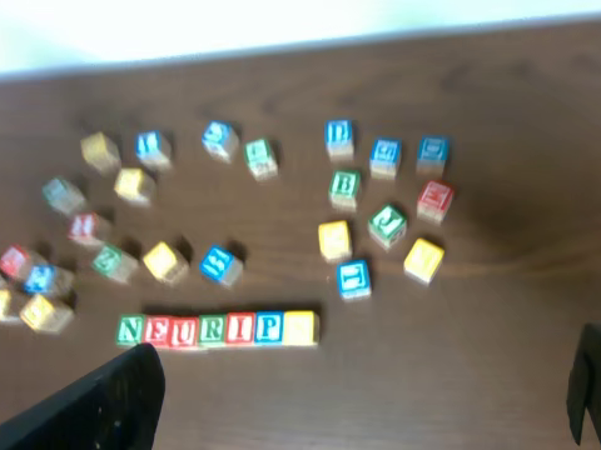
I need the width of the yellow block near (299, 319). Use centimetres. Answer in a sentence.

The span of the yellow block near (299, 319) from edge to edge is 3.4 centimeters.

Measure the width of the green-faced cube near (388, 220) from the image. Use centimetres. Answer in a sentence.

The width of the green-faced cube near (388, 220) is 4.0 centimeters.

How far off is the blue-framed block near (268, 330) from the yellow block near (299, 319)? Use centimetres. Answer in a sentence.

The yellow block near (299, 319) and the blue-framed block near (268, 330) sit about 3.3 centimeters from each other.

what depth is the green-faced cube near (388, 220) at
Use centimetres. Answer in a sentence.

Along the camera's viewing axis, the green-faced cube near (388, 220) is 42.9 centimeters out.

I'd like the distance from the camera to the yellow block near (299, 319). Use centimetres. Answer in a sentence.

From where the picture was taken, the yellow block near (299, 319) is about 40.2 centimeters away.

